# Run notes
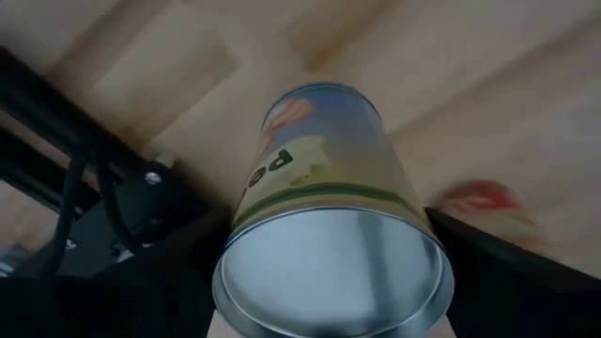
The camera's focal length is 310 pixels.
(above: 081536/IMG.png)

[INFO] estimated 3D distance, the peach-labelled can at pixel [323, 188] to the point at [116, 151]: 0.194 meters
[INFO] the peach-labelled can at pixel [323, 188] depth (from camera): 0.077 meters
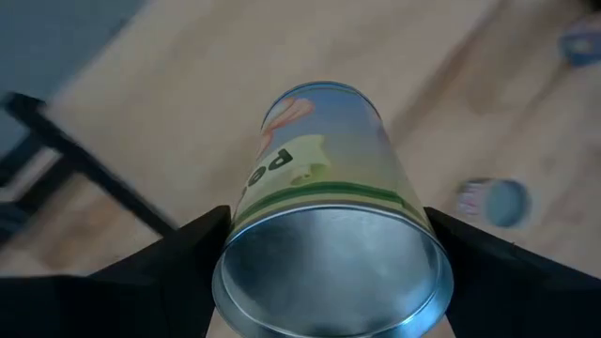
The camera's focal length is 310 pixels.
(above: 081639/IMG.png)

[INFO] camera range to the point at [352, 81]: 0.242 meters
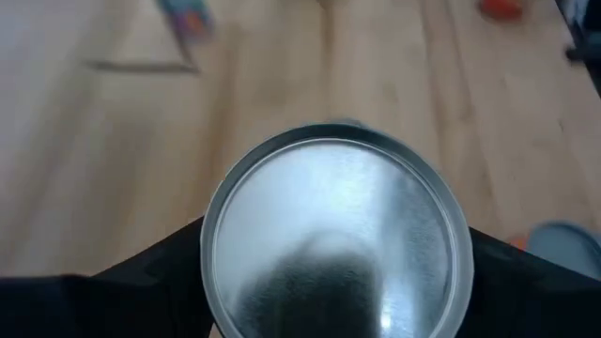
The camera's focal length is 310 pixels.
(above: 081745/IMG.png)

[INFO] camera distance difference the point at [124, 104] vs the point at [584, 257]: 0.171 meters
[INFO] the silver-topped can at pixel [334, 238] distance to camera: 0.083 meters
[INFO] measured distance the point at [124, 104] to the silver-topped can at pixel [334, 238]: 0.424 meters
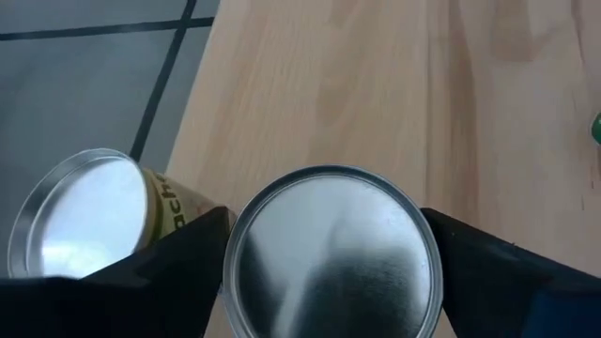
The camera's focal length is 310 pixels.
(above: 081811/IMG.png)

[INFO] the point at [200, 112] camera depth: 0.253 meters
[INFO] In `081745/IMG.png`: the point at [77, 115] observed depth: 0.404 meters
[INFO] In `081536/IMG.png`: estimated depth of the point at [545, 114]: 0.201 meters
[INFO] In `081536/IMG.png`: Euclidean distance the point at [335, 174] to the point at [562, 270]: 0.053 meters
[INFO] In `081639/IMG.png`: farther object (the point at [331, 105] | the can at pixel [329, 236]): the point at [331, 105]
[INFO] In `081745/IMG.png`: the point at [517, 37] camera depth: 0.420 meters
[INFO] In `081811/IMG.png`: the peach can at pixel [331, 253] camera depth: 0.092 meters
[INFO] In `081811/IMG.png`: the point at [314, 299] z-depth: 0.089 meters
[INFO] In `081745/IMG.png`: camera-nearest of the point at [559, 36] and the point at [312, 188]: the point at [312, 188]
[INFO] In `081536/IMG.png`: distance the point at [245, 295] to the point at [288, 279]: 0.015 meters
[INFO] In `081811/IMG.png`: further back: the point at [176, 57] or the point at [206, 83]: the point at [176, 57]
